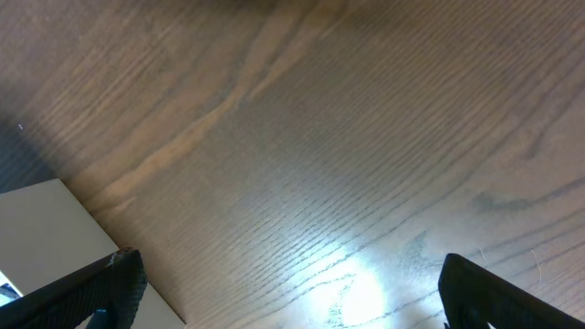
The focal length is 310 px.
Input: I'd like the distance from the camera to the surface at (271, 213). I need it in centimeters. A rough figure will do.
Output: It's roughly 28 cm from the lens.
Input: How far does the surface at (512, 264) lie from the point of view of this shot, in centimeters? A rough figure will do.
Output: Roughly 27 cm from the viewpoint.
Input: What's the range from the camera to the surface at (449, 92), in centimeters? A rough figure will do.
Output: Roughly 25 cm from the viewpoint.
Input: Depth estimate for the surface at (246, 168), please. I need it in centimeters. A rough figure will do.
Output: Somewhere near 27 cm.
Input: From where this photo was taken, how far away is the surface at (418, 77), in centimeters? A rough figure will do.
Output: Close to 25 cm.
Input: Where along the depth axis is the surface at (69, 30), counting from the camera, in centimeters? A rough figure will do.
Output: Roughly 26 cm.
Input: Estimate depth: the surface at (386, 254). I need it in centimeters. A rough figure will do.
Output: 28 cm.
